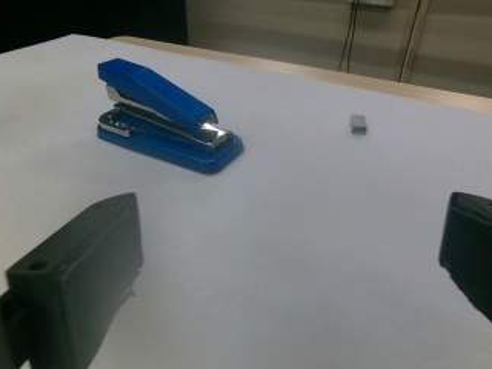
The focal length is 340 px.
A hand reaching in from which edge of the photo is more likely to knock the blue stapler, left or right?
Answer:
left
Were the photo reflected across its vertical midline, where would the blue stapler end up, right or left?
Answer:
right
